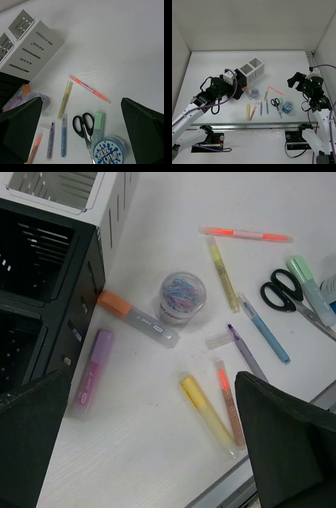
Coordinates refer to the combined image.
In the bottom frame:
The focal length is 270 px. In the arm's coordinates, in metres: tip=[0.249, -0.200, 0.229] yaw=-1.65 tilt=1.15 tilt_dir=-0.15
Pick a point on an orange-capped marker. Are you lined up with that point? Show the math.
Orange-capped marker: at (136, 317)
Going straight down, the gripper lands at: (131, 399)
Error right in the image ≈ 0.002 m
Error up in the image ≈ 0.105 m
Image right, in the arm's axes = (cos(yaw), sin(yaw)) = (cos(-1.65), sin(-1.65)) = (-0.079, -0.997)
Image up, in the arm's axes = (-sin(yaw), cos(yaw)) = (0.997, -0.079)
Move = error right × image right + error up × image up = 0.002 × (-0.079, -0.997) + 0.105 × (0.997, -0.079) = (0.105, -0.010) m
Goal = tip + move = (0.249, -0.200) + (0.105, -0.010) = (0.354, -0.210) m
Distance to move = √(0.105² + (-0.010)²) = 0.105 m
Lined up (within 0.02 m)? 0.105 ≥ 0.02, so no
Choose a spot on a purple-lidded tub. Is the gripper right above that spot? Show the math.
Purple-lidded tub: at (182, 298)
Going straight down, the gripper lands at: (131, 399)
Error right in the image ≈ 0.056 m
Error up in the image ≈ 0.121 m
Image right, in the arm's axes = (cos(yaw), sin(yaw)) = (cos(-1.65), sin(-1.65)) = (-0.079, -0.997)
Image up, in the arm's axes = (-sin(yaw), cos(yaw)) = (0.997, -0.079)
Move = error right × image right + error up × image up = 0.056 × (-0.079, -0.997) + 0.121 × (0.997, -0.079) = (0.116, -0.065) m
Goal = tip + move = (0.249, -0.200) + (0.116, -0.065) = (0.365, -0.265) m
Distance to move = √(0.116² + (-0.065)²) = 0.133 m
Lined up (within 0.02 m)? 0.133 ≥ 0.02, so no
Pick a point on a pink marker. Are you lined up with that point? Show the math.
Pink marker: at (93, 371)
Going straight down, the gripper lands at: (131, 399)
Error right in the image ≈ -0.048 m
Error up in the image ≈ 0.032 m
Image right, in the arm's axes = (cos(yaw), sin(yaw)) = (cos(-1.65), sin(-1.65)) = (-0.079, -0.997)
Image up, in the arm's axes = (-sin(yaw), cos(yaw)) = (0.997, -0.079)
Move = error right × image right + error up × image up = -0.048 × (-0.079, -0.997) + 0.032 × (0.997, -0.079) = (0.036, 0.045) m
Goal = tip + move = (0.249, -0.200) + (0.036, 0.045) = (0.285, -0.155) m
Distance to move = √(0.036² + 0.045²) = 0.058 m
Lined up (within 0.02 m)? 0.058 ≥ 0.02, so no
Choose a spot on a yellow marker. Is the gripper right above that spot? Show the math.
Yellow marker: at (205, 410)
Going straight down, the gripper lands at: (131, 399)
Error right in the image ≈ 0.093 m
Error up in the image ≈ -0.013 m
Image right, in the arm's axes = (cos(yaw), sin(yaw)) = (cos(-1.65), sin(-1.65)) = (-0.079, -0.997)
Image up, in the arm's axes = (-sin(yaw), cos(yaw)) = (0.997, -0.079)
Move = error right × image right + error up × image up = 0.093 × (-0.079, -0.997) + (-0.013) × (0.997, -0.079) = (-0.020, -0.092) m
Goal = tip + move = (0.249, -0.200) + (-0.020, -0.092) = (0.229, -0.292) m
Distance to move = √((-0.020)² + (-0.092)²) = 0.094 m
Lined up (within 0.02 m)? 0.094 ≥ 0.02, so no
